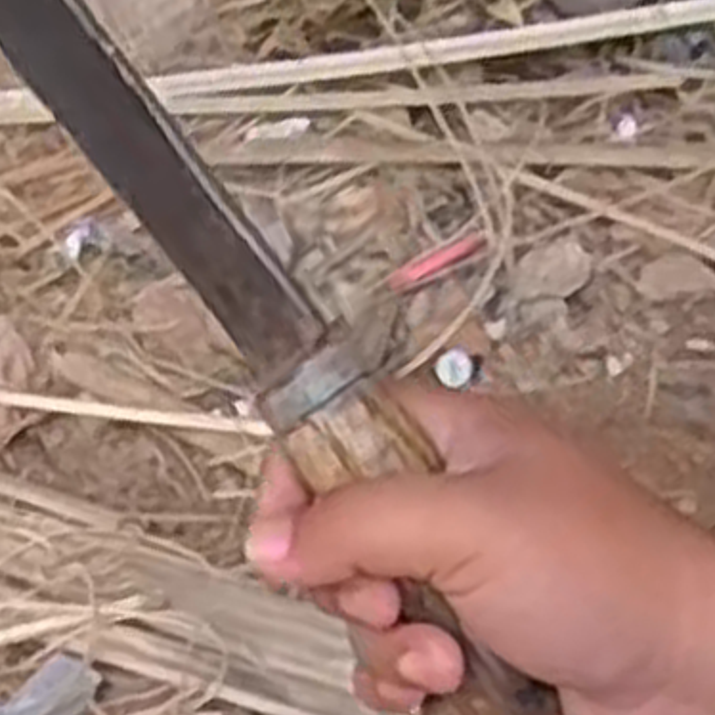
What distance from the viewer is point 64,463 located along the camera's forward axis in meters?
1.13

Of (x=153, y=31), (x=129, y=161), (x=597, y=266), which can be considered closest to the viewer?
(x=129, y=161)

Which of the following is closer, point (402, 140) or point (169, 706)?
point (169, 706)

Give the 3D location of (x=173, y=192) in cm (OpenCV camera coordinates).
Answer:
(-5.0, -4.4, 41.1)

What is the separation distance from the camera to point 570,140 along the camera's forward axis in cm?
129.7

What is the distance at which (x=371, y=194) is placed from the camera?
50.43 inches

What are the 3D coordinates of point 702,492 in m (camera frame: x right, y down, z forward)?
(0.233, 0.092, 1.063)

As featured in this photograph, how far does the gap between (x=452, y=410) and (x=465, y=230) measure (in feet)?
2.80

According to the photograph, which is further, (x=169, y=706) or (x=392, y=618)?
(x=169, y=706)

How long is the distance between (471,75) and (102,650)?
0.64 metres

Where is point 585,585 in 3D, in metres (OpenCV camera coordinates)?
(0.053, 0.054, 0.364)

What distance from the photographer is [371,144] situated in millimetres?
1308

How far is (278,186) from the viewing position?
1.29 metres

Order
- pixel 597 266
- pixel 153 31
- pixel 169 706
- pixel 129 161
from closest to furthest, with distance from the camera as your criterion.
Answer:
1. pixel 129 161
2. pixel 169 706
3. pixel 597 266
4. pixel 153 31

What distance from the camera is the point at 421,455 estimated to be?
0.40 m

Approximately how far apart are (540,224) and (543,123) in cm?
11.1

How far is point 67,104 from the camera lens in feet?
1.39

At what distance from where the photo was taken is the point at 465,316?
1224mm

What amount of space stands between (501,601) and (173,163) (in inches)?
5.71

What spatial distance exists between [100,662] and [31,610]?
65mm

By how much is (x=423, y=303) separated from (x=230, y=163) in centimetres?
21.2

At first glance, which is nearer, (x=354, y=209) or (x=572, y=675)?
(x=572, y=675)

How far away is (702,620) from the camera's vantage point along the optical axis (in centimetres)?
36.5
